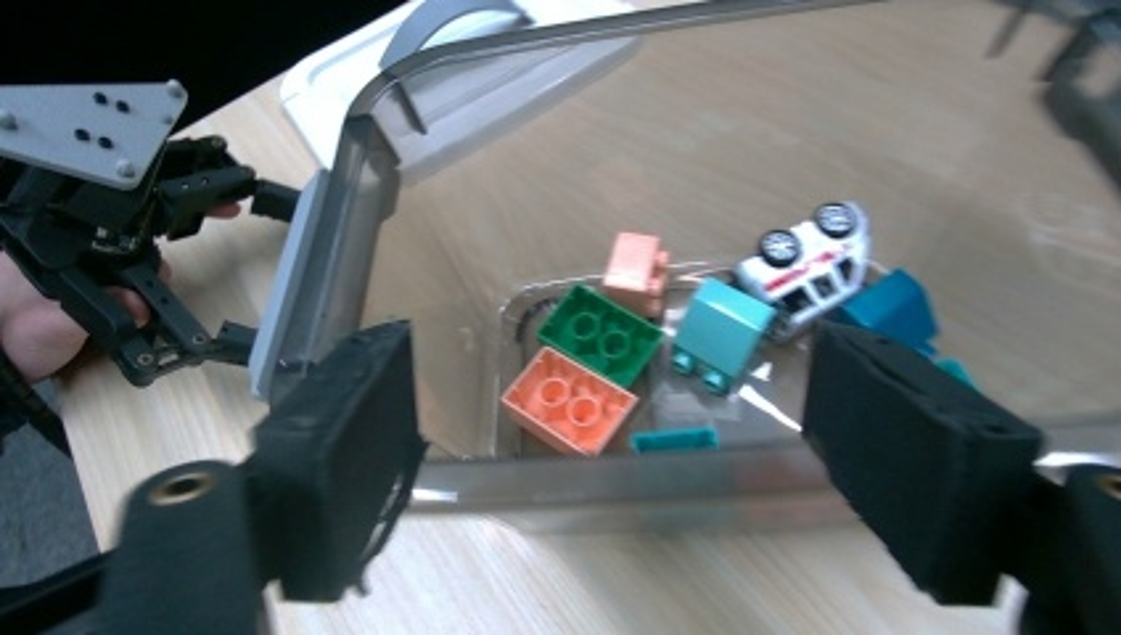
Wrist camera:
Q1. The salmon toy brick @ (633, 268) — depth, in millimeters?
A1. I'd estimate 256 millimeters.

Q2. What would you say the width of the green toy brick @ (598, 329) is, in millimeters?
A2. 30 millimeters or so.

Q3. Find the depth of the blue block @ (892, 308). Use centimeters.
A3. Looks like 22.9 centimeters.

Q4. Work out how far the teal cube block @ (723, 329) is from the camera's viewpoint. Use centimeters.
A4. 23.7 centimeters, roughly.

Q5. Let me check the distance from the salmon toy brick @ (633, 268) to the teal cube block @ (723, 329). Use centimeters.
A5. 4.8 centimeters or so.

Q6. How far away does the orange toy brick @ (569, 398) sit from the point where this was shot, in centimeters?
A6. The depth is 24.0 centimeters.

